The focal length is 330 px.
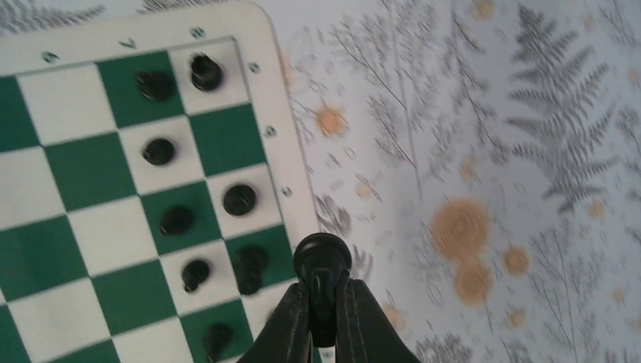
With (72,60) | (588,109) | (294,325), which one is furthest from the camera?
(588,109)

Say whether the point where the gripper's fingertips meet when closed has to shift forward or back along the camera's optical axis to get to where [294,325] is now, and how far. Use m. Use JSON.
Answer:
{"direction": "back", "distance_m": 0.029}

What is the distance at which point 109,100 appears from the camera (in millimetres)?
173

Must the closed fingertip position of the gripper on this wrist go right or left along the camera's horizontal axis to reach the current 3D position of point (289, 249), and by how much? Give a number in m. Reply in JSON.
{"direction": "left", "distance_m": 0.022}

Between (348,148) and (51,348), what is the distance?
20.2 cm

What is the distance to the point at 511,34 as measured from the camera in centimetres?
22.5

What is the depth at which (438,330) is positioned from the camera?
0.231 metres

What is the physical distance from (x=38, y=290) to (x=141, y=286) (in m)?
0.050

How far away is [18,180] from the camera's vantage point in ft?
0.547

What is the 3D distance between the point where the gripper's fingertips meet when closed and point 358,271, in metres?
0.123

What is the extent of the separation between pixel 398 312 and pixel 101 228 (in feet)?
0.628

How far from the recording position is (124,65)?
173 millimetres

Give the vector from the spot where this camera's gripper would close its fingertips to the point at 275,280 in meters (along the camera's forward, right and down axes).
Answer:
(0.105, -0.031, 0.026)

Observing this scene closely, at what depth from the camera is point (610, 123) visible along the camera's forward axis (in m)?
0.250

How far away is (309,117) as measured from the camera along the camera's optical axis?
19.9 centimetres

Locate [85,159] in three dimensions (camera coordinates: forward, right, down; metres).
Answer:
(0.173, -0.127, -0.013)

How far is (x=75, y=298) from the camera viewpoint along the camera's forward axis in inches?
6.96

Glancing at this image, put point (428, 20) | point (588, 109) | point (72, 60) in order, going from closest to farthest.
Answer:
point (72, 60), point (428, 20), point (588, 109)

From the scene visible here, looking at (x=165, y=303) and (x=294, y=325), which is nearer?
(x=294, y=325)

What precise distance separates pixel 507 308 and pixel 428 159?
13.3 cm

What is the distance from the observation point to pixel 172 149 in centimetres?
18.0

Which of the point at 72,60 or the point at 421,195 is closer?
the point at 72,60

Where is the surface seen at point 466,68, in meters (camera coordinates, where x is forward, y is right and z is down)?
(0.220, 0.098, -0.079)

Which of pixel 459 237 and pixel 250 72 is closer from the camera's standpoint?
pixel 250 72

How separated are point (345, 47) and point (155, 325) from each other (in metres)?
0.201

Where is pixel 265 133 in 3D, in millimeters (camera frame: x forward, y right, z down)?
(192, -33, -30)

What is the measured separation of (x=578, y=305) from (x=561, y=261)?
0.140 ft
